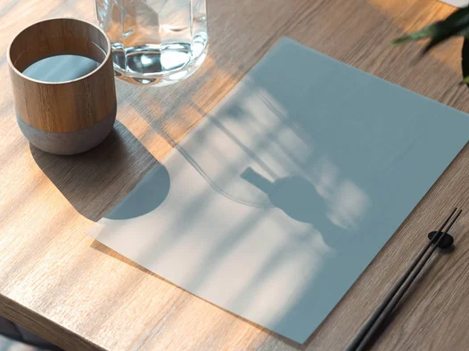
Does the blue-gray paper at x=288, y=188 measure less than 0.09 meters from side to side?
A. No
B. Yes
A
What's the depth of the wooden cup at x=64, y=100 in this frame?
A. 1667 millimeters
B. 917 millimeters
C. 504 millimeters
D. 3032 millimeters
B
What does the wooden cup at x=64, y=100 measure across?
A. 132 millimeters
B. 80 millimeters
B
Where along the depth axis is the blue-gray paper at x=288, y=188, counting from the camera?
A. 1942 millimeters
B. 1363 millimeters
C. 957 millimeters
C
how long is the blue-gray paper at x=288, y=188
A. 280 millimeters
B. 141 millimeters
A
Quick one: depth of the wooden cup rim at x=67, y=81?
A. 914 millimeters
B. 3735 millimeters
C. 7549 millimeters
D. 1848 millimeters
A
